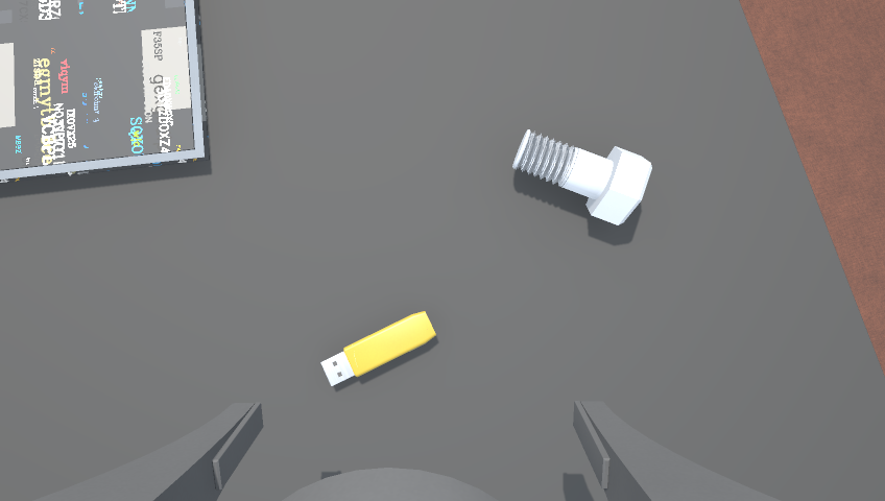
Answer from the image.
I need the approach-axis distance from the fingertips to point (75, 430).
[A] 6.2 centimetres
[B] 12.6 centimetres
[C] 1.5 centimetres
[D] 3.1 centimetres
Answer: A
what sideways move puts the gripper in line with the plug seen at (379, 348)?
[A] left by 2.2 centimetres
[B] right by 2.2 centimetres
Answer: A
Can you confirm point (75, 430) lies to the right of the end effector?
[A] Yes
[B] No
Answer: B
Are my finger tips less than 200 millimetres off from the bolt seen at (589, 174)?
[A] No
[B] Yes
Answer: B
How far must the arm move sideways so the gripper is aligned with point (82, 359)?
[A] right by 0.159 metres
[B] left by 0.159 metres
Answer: B
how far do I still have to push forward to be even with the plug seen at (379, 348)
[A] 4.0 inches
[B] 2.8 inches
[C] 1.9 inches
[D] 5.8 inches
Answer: B
